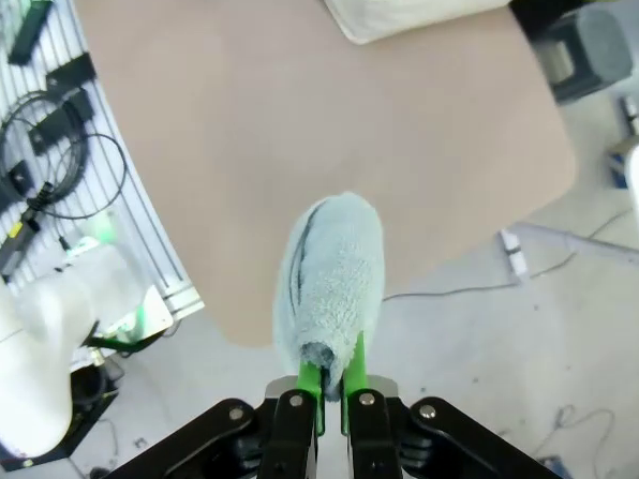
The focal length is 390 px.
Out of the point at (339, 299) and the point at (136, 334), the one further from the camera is the point at (136, 334).
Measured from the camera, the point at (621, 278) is 150.7 centimetres away.
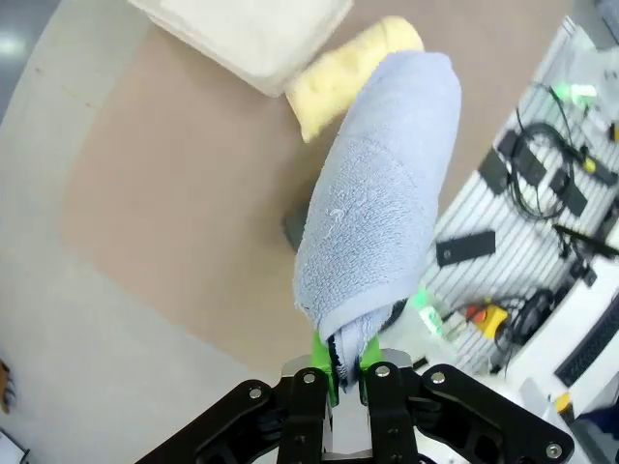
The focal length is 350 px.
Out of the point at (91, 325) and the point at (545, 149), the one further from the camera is the point at (91, 325).
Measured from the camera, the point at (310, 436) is 8.3 centimetres away.
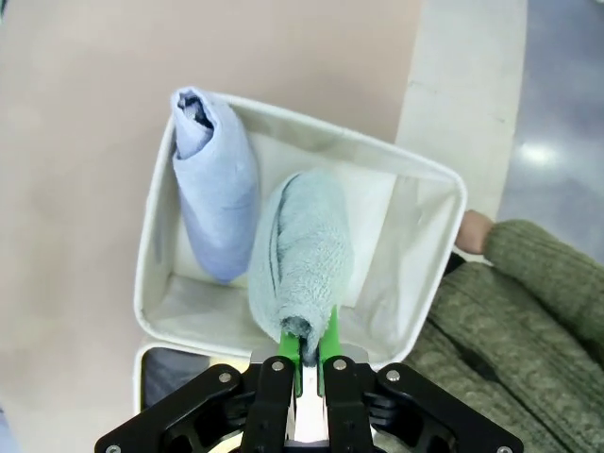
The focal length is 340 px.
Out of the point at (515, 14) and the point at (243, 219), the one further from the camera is the point at (515, 14).
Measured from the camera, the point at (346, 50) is 38.6 centimetres away.
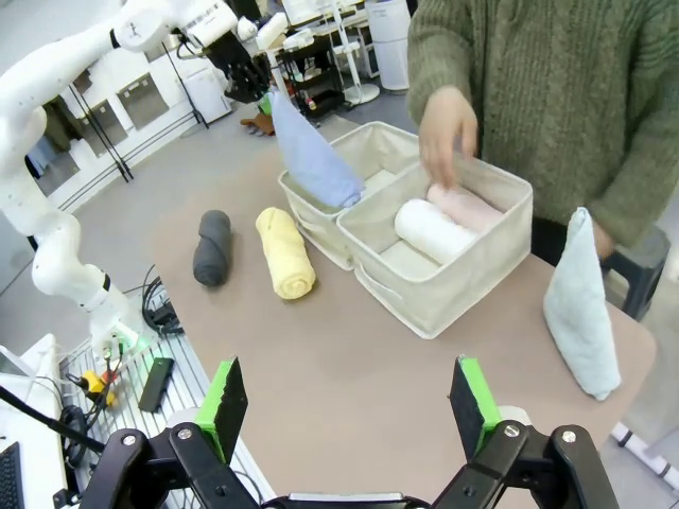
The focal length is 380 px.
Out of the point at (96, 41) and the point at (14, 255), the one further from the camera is the point at (14, 255).
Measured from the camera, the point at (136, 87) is 355.3 centimetres away.
